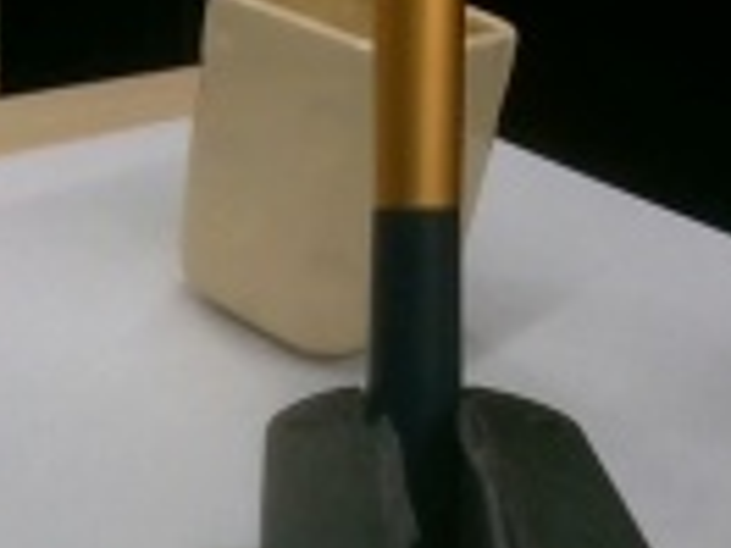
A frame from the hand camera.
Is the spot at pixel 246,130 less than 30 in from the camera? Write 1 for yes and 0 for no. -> 1
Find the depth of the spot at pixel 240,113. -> 15.1 in
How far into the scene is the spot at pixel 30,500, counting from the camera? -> 12.2 in
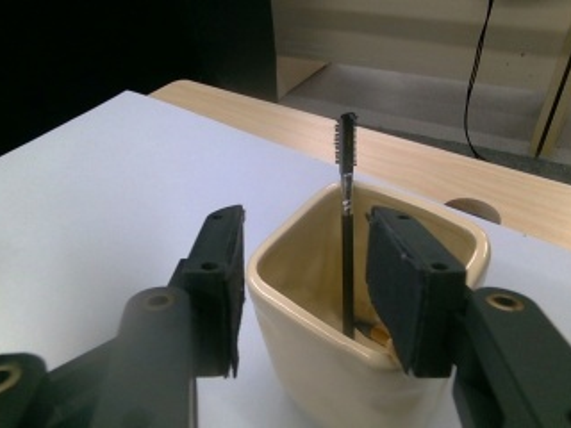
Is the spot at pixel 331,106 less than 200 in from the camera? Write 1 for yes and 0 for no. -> 1
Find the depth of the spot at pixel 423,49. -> 53.4 in
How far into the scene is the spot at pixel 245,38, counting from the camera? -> 48.9 in
